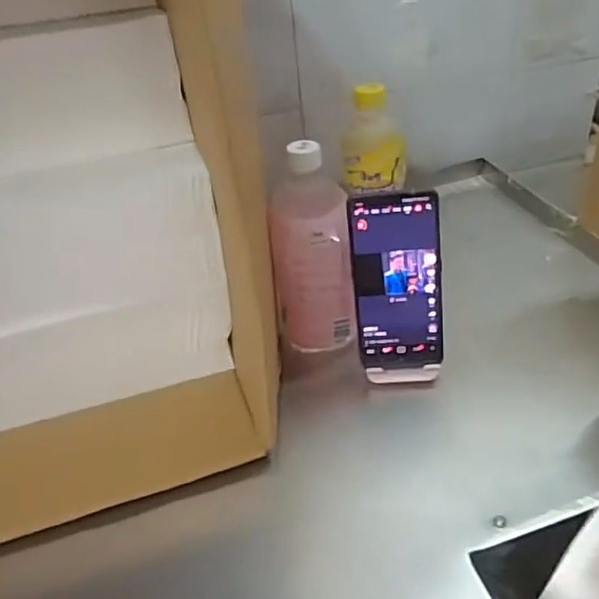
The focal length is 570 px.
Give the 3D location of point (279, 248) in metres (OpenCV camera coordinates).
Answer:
(-0.018, -0.046, 0.510)

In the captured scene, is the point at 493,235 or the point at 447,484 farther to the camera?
the point at 493,235

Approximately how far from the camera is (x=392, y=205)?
18.43 inches

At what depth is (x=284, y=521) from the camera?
65.0 cm

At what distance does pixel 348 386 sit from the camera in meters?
0.608

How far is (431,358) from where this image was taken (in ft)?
1.689

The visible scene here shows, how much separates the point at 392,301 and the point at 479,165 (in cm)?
41.0

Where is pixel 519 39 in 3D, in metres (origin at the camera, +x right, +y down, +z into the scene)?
(0.292, -0.346, 0.734)

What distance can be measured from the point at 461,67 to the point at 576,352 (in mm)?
401

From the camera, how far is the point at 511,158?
81.5 cm

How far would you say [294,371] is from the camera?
0.599 metres

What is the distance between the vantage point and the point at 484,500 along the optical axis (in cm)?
59.5

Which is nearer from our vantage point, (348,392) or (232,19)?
(232,19)

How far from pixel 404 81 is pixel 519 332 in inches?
14.13

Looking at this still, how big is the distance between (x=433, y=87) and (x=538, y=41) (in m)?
0.158

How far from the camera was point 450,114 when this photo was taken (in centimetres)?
76.0

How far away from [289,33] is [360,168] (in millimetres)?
227

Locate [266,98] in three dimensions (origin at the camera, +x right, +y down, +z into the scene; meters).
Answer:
(-0.040, -0.248, 0.698)

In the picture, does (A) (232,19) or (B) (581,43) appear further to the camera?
(B) (581,43)

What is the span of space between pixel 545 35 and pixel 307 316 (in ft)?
1.738

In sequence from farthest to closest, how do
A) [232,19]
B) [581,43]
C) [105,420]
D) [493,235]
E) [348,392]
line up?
[581,43], [493,235], [348,392], [105,420], [232,19]

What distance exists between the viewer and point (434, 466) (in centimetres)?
61.3

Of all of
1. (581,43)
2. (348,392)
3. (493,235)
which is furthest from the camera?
(581,43)
